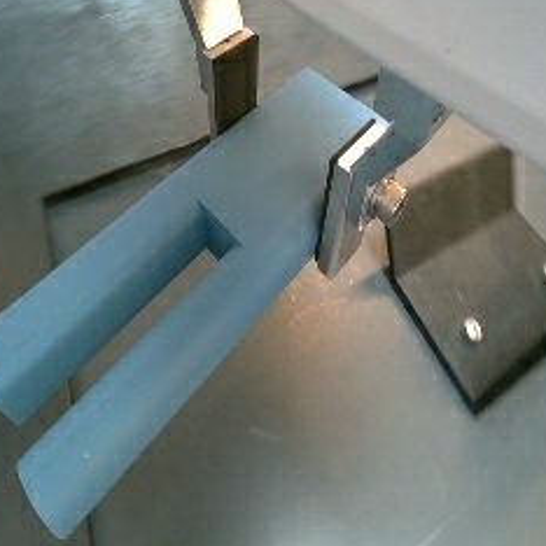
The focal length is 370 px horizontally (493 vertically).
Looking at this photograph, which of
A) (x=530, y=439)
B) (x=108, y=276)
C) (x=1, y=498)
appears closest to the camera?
(x=108, y=276)

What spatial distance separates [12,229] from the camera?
0.718ft

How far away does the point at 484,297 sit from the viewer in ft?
0.808

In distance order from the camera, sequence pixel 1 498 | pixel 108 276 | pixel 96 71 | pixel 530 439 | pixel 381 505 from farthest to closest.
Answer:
pixel 96 71 → pixel 530 439 → pixel 381 505 → pixel 1 498 → pixel 108 276

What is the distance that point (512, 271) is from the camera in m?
0.258

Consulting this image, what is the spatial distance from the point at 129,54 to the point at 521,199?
320 mm

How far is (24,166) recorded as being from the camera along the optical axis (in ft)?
0.809

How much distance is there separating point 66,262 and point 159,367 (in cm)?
4.5

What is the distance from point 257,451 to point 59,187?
0.649 ft

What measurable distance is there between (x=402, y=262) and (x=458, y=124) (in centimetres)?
15.9

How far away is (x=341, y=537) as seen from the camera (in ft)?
0.600

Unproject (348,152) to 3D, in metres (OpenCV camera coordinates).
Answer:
(0.024, -0.028, 0.116)

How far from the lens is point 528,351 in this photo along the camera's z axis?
231 millimetres

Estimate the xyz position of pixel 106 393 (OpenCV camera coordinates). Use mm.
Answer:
(-49, 27, 106)

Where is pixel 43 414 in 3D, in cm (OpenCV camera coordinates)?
(-11.6, 5.3, 17.8)

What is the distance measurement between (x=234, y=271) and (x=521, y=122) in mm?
86

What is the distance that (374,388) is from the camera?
219mm

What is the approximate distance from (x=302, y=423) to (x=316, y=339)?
0.042m

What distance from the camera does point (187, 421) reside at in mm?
201

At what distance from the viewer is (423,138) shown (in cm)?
10.4

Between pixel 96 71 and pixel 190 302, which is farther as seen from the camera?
pixel 96 71

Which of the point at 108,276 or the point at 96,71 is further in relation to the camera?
the point at 96,71

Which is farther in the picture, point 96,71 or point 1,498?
point 96,71
